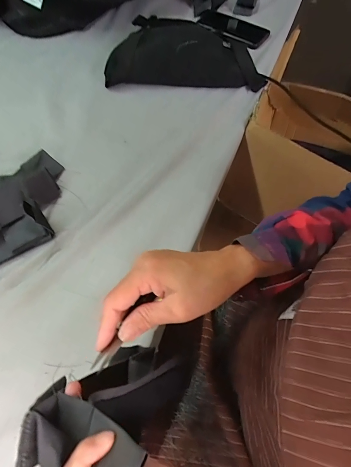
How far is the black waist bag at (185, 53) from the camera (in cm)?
58.1
